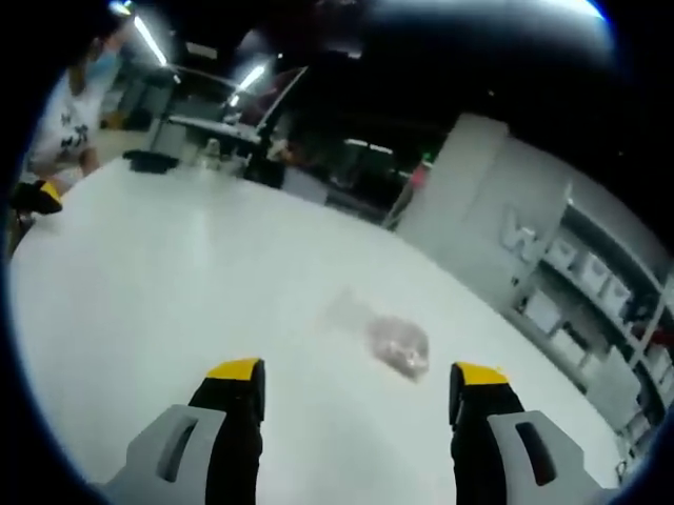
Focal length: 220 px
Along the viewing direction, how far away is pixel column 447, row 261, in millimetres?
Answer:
2433 mm
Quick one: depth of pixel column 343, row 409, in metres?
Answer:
0.131 m
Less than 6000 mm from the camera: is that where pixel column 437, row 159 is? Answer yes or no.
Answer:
yes
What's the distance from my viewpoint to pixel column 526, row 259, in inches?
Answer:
73.5 in
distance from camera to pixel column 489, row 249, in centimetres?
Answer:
214.4 cm
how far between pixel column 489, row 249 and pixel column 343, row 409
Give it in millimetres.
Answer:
2547 mm
